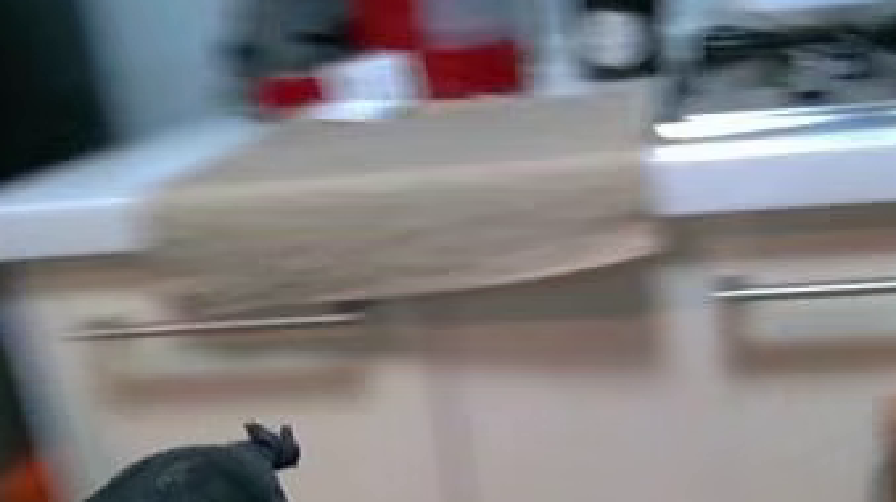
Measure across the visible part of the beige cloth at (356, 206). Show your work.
Real size ~ 30.8 cm
Edge pixels: (156, 230), (641, 174)
Size in the image = sqrt((641 - 156)**2 + (230 - 174)**2) = 488 px
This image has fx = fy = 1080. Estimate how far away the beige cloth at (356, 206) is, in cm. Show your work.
Depth = focal length * real size / size in the image = 1080 * 30.8 / 488 = 68.2 cm
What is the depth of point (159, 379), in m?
0.753
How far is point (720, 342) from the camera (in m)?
0.680
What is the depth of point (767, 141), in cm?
64.6
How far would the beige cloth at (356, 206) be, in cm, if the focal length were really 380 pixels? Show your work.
Depth = focal length * real size / size in the image = 380 * 30.8 / 488 = 24.0 cm
